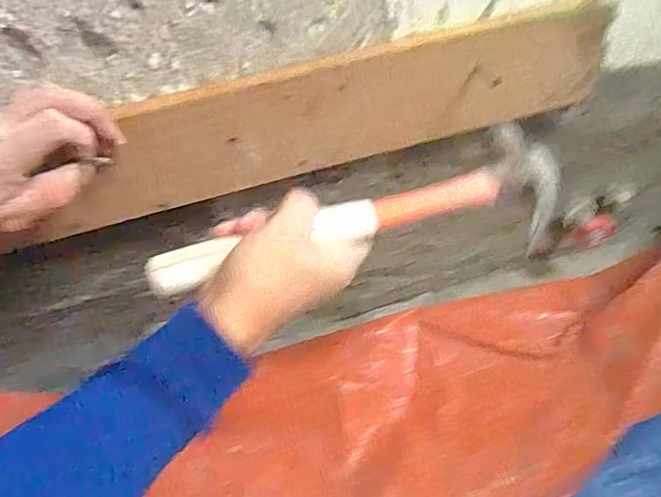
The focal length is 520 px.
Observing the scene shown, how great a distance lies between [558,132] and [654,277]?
204 millimetres

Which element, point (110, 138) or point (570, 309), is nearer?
point (110, 138)

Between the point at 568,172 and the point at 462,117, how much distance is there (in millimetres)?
191

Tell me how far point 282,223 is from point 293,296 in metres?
0.049

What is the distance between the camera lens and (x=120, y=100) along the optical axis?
419mm

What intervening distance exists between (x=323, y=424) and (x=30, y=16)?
465 millimetres

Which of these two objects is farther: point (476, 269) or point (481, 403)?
point (476, 269)

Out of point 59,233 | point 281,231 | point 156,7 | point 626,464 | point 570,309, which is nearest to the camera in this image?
point 281,231

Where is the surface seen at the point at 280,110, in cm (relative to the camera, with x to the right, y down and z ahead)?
(-4.1, -11.7, 43.5)

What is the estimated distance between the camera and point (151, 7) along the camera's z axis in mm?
376

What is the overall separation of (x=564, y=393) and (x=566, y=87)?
32.9 centimetres

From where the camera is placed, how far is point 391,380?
2.033 feet

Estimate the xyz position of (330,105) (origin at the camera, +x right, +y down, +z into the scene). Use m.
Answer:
(0.001, -0.124, 0.445)

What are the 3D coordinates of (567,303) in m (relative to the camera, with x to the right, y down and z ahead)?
(0.303, 0.070, 0.643)

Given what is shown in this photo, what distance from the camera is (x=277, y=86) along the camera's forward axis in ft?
1.374

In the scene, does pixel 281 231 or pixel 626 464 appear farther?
pixel 626 464

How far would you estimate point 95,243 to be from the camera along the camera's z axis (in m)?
0.535

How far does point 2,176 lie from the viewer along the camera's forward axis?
348 mm

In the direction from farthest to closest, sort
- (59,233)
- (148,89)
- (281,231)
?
1. (59,233)
2. (148,89)
3. (281,231)

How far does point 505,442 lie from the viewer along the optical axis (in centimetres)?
54.7

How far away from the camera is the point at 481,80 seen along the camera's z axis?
0.454 m

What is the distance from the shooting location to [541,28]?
432 millimetres

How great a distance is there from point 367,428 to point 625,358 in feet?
0.966
